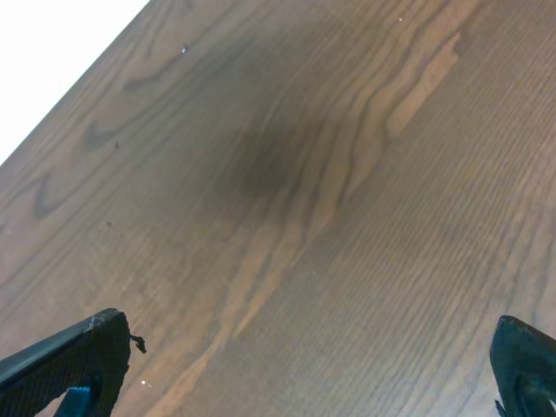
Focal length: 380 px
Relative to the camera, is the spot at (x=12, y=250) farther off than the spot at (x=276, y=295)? Yes
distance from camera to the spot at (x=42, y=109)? Looking through the camera, the spot at (x=42, y=109) is about 451 mm away.
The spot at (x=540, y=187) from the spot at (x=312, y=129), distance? The spot at (x=540, y=187) and the spot at (x=312, y=129) sit about 201 mm from each other.
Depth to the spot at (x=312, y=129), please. The distance from the camera to the spot at (x=312, y=129) is 358 mm.
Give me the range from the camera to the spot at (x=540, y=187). The distance from the camera to the spot at (x=540, y=187) comes out to 285 mm.
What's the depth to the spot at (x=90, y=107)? The spot at (x=90, y=107) sits 445 mm from the camera.
